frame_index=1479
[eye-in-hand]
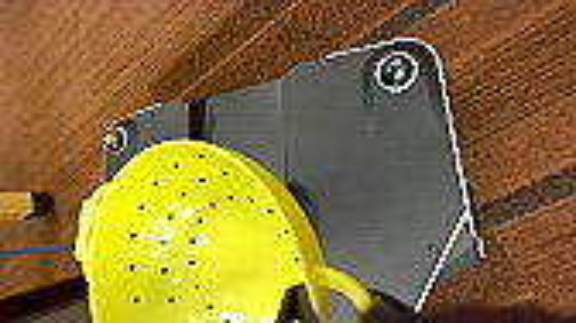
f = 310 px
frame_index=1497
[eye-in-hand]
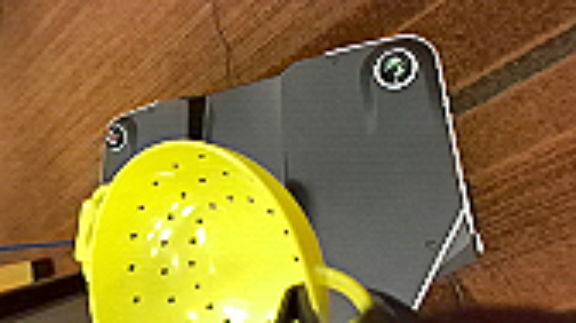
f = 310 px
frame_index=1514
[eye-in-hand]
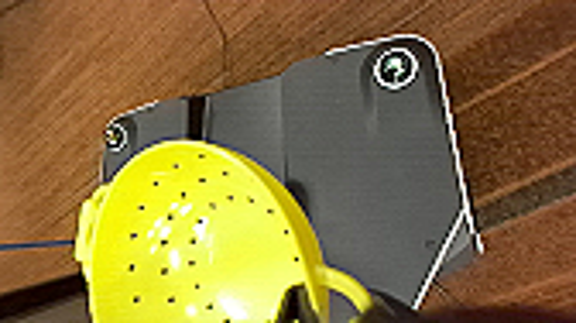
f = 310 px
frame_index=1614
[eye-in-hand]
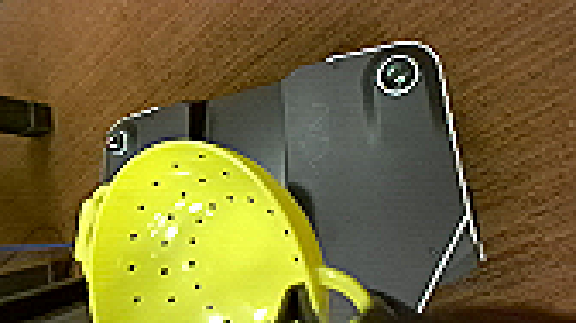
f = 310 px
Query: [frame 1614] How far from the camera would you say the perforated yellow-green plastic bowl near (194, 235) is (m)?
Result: 0.170m, roughly.
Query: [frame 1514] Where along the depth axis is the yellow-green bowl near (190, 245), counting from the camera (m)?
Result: It's roughly 0.170m from the lens.
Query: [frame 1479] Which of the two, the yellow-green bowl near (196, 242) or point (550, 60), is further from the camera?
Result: Point (550, 60).
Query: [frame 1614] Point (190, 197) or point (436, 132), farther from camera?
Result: Looks like point (436, 132).
